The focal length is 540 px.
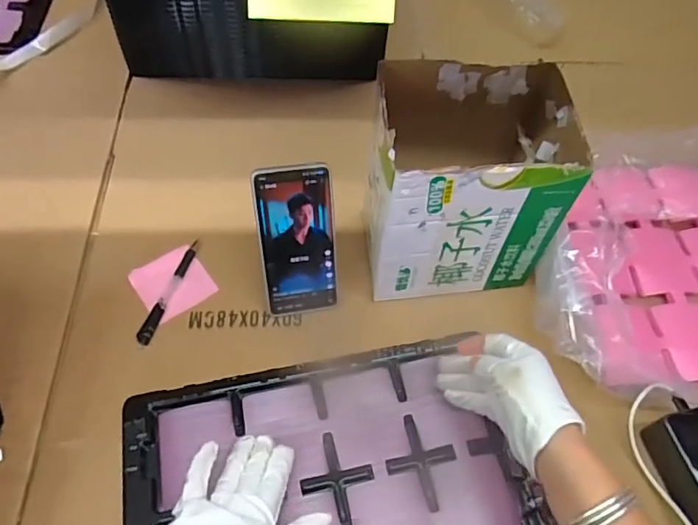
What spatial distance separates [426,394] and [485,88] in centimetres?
32.1

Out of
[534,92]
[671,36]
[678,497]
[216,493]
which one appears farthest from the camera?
[671,36]

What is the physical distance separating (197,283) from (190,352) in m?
0.085

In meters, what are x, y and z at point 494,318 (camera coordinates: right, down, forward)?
(0.160, 0.062, 0.598)

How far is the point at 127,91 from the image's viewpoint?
0.778 meters

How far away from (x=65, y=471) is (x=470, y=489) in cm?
37.8

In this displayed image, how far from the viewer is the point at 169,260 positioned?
0.625 m

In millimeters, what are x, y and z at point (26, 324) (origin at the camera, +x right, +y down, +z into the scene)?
(-339, 65, 571)

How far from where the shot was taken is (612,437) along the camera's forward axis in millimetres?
540

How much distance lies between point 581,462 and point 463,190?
9.27 inches

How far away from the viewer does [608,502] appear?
389mm

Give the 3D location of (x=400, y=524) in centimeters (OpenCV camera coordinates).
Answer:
(4.6, 23.6, 49.1)

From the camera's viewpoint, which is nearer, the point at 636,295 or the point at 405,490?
the point at 405,490

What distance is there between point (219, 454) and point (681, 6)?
993mm

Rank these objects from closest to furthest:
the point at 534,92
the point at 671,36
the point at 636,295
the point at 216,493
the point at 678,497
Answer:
1. the point at 216,493
2. the point at 678,497
3. the point at 534,92
4. the point at 636,295
5. the point at 671,36

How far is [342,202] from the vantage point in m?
0.725

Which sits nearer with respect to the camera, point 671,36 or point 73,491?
point 73,491

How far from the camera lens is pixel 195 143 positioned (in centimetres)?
75.9

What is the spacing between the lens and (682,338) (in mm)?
620

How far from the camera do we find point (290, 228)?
55.2 centimetres

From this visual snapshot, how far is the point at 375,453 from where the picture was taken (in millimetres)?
524

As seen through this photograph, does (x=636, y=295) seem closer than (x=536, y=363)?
No

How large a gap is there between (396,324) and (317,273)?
104mm
